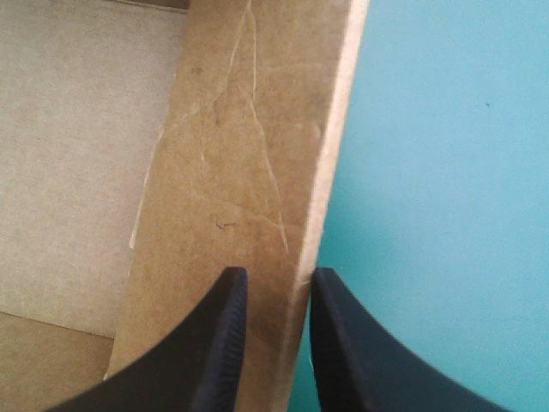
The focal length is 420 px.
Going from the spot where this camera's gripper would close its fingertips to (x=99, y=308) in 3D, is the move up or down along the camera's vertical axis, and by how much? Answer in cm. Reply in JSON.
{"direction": "down", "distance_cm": 3.1}

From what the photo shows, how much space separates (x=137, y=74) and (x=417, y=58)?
5.44 inches

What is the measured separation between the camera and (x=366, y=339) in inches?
3.25

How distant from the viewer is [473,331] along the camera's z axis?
20.9cm

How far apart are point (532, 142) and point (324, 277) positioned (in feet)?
0.497

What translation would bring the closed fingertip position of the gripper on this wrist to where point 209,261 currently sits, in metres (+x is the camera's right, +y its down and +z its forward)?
(-0.023, -0.007, 0.020)

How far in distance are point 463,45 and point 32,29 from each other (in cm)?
21.5

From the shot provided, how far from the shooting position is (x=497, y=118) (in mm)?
205

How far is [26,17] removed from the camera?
21.7 cm

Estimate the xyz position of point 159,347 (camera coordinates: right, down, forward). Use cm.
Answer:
(-2.1, 3.0, 7.8)

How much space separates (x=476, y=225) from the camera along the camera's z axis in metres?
0.208

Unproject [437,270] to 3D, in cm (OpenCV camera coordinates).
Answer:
(8.1, 4.2, 21.1)

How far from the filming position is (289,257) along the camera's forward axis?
114 mm

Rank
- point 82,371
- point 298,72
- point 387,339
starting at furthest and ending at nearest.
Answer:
point 82,371, point 298,72, point 387,339

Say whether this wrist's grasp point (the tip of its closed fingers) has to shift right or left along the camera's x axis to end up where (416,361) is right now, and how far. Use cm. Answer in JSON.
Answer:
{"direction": "right", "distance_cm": 2.4}

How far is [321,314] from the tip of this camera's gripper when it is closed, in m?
0.023

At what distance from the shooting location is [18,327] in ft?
0.705

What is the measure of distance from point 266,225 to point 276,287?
1.8 cm

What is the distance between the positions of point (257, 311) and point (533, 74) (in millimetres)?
175

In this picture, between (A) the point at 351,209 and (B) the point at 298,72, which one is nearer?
(B) the point at 298,72

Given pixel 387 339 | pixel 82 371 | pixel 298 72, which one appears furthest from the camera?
pixel 82 371

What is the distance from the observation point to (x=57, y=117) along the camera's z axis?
218 millimetres

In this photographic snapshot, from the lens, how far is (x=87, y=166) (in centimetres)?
21.8

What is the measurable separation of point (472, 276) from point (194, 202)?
142 millimetres

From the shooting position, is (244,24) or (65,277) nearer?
(244,24)

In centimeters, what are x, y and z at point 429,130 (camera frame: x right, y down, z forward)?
(7.6, -2.7, 20.9)

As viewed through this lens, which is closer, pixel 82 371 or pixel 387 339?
pixel 387 339
